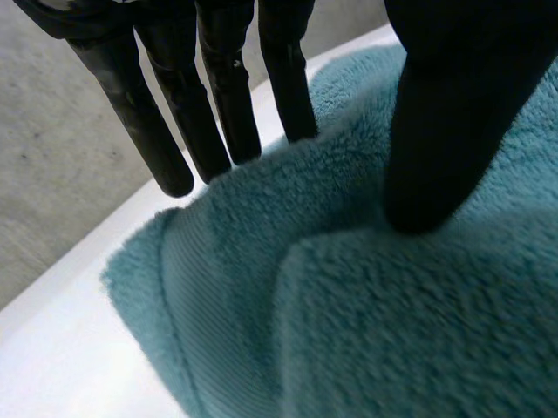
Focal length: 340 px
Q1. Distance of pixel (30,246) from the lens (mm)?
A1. 523 millimeters or so.

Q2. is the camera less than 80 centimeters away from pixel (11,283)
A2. Yes

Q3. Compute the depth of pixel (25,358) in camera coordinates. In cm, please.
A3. Depth: 36.3 centimeters.

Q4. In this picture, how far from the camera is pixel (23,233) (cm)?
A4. Maybe 51.9 centimeters.

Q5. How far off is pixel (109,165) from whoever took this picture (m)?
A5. About 0.610 meters.

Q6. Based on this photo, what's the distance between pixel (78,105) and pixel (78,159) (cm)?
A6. Close to 9.3 centimeters.

